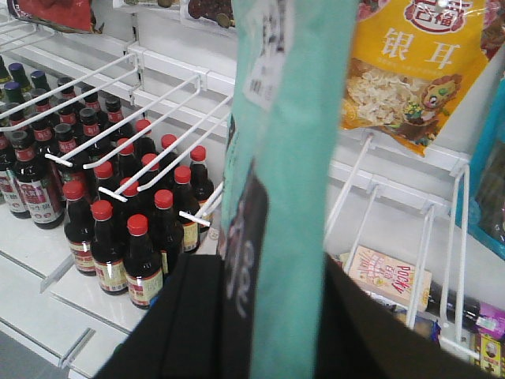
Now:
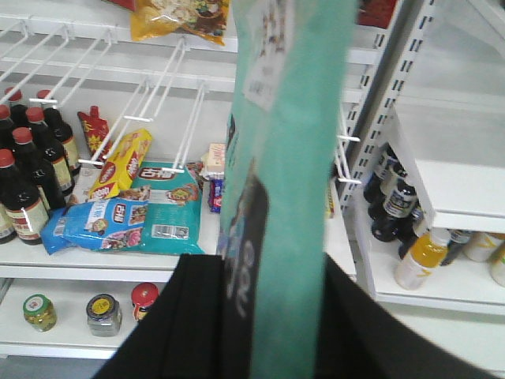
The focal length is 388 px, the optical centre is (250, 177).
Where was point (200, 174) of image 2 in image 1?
hidden
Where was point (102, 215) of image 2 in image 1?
hidden
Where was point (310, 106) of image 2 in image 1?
moved
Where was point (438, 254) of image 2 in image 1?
out of view
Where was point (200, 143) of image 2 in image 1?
[345, 239]
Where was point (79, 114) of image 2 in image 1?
hidden
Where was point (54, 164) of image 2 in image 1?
[186, 227]
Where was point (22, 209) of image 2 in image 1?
[140, 278]
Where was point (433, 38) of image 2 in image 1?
out of view
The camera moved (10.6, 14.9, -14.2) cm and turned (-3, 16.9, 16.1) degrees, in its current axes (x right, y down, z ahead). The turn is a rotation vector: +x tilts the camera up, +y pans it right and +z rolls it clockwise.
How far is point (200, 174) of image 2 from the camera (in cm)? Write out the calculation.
Match in image 1: hidden, so can't triangulate
Estimated depth ≈ 97.6 cm
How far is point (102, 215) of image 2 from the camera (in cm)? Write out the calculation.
Match in image 1: hidden, so can't triangulate
Estimated depth ≈ 79.2 cm
